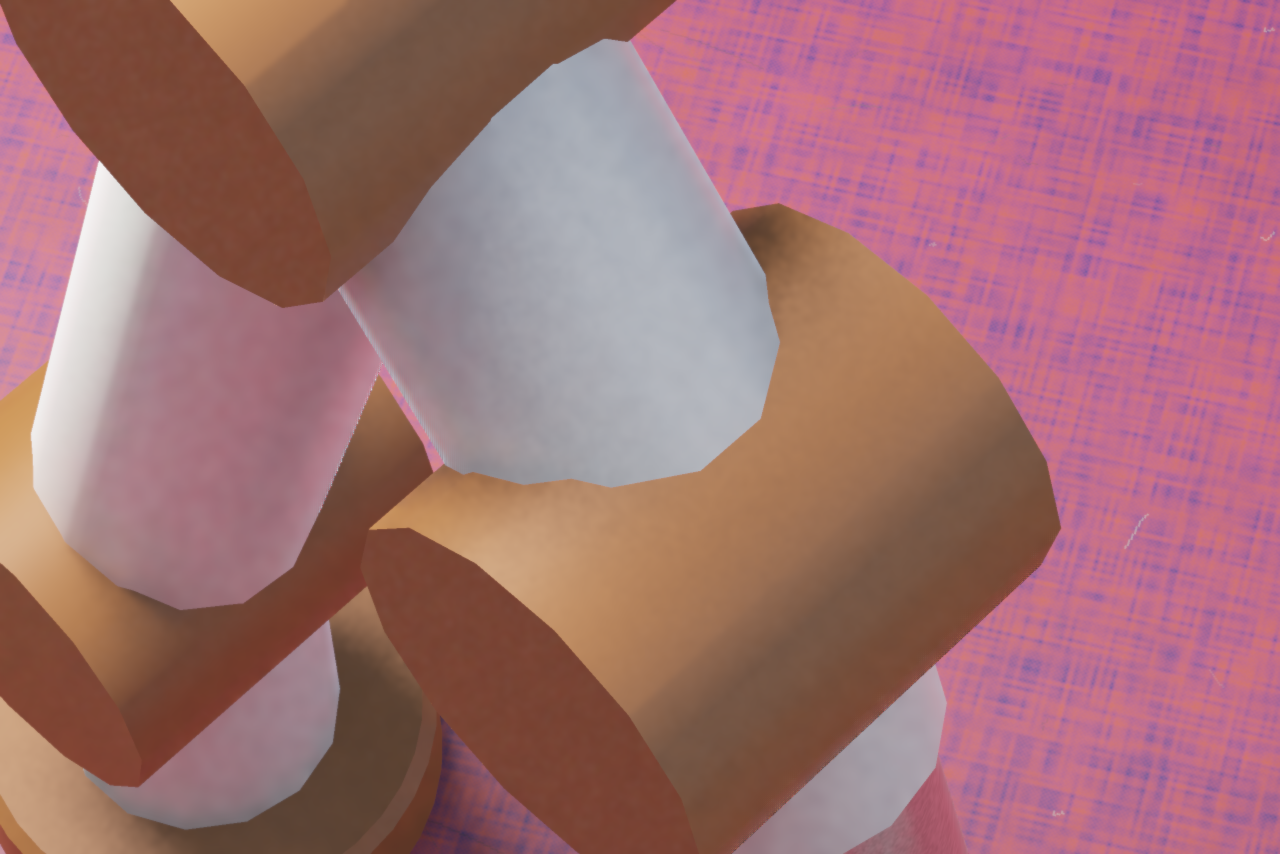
Measured from the camera, the closer of point [955, 170] and point [336, 237] is point [336, 237].
When point [449, 339] and point [1133, 694] are compared by distance to the camera, the closer is point [449, 339].
The distance from the camera to point [271, 426] is 1.3 m.
Of point [343, 610] and point [439, 624], the more remote from the camera is point [343, 610].
The straight-line distance between point [449, 339] and point [343, 610] is 0.5 m.
